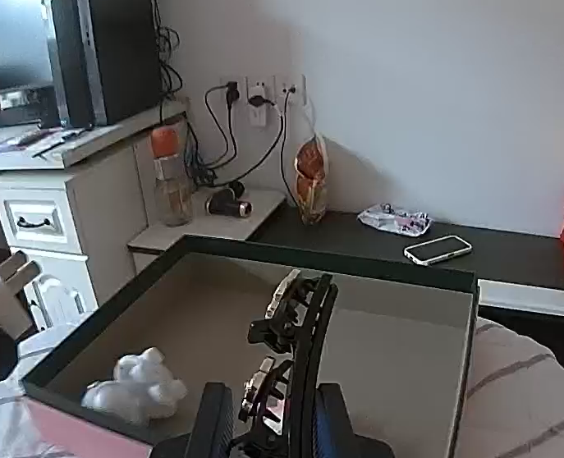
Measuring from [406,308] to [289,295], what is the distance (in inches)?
12.31

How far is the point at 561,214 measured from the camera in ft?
3.964

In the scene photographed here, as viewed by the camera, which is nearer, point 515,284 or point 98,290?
point 515,284

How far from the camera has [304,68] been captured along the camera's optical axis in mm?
1310

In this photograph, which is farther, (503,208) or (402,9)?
(503,208)

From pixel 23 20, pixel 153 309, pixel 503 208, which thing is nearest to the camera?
pixel 153 309

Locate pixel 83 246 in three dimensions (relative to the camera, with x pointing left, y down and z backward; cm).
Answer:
(46.3, 3.6, -111.9)

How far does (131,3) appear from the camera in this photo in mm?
1220

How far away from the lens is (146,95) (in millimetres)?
1335

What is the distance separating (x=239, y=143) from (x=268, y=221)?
0.250 metres

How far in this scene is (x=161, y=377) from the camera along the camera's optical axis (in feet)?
1.048

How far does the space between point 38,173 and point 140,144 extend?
28.7 centimetres

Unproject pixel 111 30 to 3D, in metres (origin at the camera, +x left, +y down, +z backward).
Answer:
(0.425, -0.509, -1.164)

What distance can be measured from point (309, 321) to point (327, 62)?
4.101ft

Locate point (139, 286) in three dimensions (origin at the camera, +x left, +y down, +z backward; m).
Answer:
(0.123, 0.049, -0.423)

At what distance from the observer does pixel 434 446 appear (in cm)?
29.5

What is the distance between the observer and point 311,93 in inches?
52.49

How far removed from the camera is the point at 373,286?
43.0cm

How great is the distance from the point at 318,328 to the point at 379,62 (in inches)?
48.09

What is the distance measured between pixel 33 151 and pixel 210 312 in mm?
850

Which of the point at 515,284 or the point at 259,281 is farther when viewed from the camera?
the point at 515,284

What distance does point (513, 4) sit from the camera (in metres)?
1.053

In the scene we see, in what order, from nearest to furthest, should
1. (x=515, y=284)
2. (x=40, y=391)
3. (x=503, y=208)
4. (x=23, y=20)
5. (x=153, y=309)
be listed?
(x=40, y=391), (x=153, y=309), (x=515, y=284), (x=503, y=208), (x=23, y=20)
